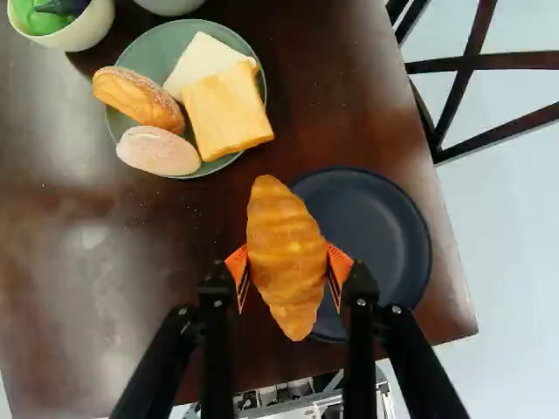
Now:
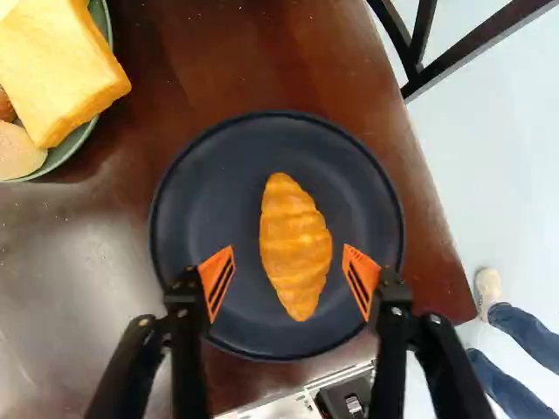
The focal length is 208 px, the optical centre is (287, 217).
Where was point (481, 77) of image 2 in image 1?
[485, 157]
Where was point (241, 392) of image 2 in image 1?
[291, 368]
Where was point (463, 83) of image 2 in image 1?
[469, 160]
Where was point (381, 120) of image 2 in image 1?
[421, 183]
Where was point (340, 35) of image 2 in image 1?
[401, 130]
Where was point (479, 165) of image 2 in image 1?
[479, 230]
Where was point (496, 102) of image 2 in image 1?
[496, 180]
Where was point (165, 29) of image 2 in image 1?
[294, 106]
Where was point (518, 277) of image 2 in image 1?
[512, 341]
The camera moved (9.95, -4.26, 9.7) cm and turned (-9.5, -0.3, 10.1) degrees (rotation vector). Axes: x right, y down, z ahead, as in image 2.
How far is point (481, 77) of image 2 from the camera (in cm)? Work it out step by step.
Match in image 1: (485, 157)
Lens distortion: too large to triangulate
Estimated depth ≈ 85.9 cm
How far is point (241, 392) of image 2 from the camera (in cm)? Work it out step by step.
Match in image 1: (291, 368)
Lens distortion: small
Without the rotation = (291, 368) rotated by (9.5, 0.3, -10.1) degrees = (313, 318)
Disparity in y = 318 - 392 = -74 px
Pixels from centre = 318 - 217 = 101 px
Depth = (focal length · move down - pixels from centre · move ahead) / disparity = (208 · (-4.26) - 101 · 9.7) / (-74) = (-886.08 - 979.7) / (-74) = -1865.78 / (-74) = 25.2 cm
